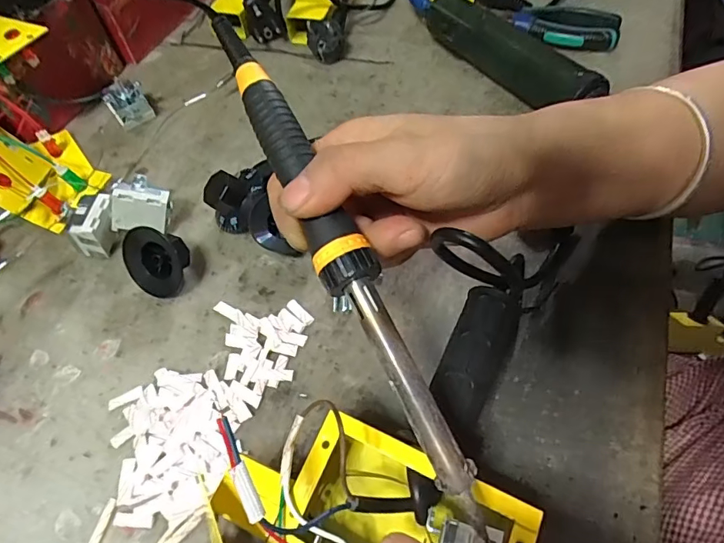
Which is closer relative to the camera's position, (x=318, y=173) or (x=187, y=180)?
(x=318, y=173)

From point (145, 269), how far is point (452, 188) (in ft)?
0.741

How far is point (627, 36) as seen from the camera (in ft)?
1.446

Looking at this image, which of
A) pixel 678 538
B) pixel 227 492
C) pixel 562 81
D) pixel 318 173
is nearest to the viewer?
pixel 318 173

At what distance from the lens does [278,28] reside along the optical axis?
478mm

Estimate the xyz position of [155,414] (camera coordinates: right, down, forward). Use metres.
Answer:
(-0.116, 0.081, 0.268)

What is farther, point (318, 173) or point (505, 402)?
point (505, 402)

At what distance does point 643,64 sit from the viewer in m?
0.428

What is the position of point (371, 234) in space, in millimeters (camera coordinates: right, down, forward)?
(4, -16, 205)

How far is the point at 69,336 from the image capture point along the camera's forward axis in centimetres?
30.9

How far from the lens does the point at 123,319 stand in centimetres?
31.3

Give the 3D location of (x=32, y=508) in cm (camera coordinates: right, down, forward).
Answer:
(-17.5, 12.6, 25.0)

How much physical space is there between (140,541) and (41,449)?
0.084 m

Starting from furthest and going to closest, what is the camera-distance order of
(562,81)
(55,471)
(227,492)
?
(562,81), (55,471), (227,492)

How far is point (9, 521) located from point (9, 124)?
0.328 metres

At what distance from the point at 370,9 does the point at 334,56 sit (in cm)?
8.4

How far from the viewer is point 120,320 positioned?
313 mm

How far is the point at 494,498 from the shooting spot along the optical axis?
0.195 meters

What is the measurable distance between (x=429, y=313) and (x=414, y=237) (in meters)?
0.107

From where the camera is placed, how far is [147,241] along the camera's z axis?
1.004 ft

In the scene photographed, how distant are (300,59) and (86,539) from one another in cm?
42.3

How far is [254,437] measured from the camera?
26.3cm

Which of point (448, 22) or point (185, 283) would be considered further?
point (448, 22)
